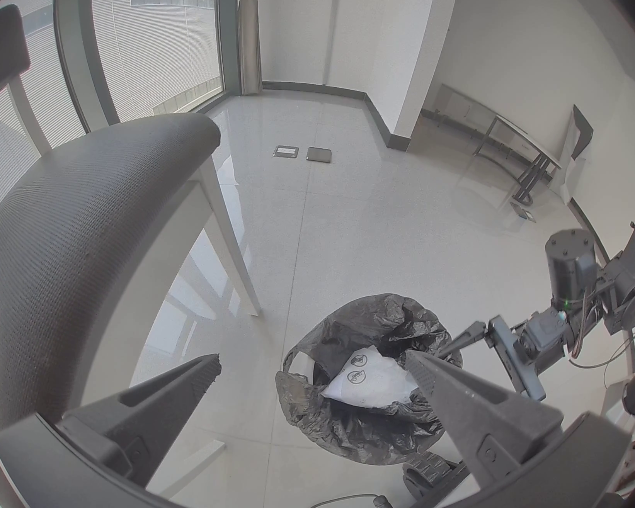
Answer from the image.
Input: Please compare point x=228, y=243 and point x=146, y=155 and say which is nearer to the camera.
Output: Point x=146, y=155.
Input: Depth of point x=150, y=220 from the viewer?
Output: 82 mm.
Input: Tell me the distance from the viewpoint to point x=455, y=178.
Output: 1065 mm.
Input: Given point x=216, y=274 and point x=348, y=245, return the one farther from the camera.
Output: Point x=348, y=245.
